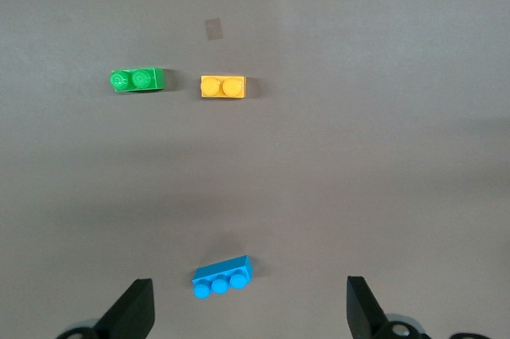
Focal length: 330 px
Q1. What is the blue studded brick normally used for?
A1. Building toy structures

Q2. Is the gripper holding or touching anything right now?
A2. No, the gripper is open and isn't holding anything.

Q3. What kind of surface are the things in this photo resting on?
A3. A plain, flat grey surface

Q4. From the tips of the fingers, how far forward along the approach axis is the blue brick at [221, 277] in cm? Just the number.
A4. 37.0

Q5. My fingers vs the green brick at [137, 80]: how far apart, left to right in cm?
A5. left: 17.9

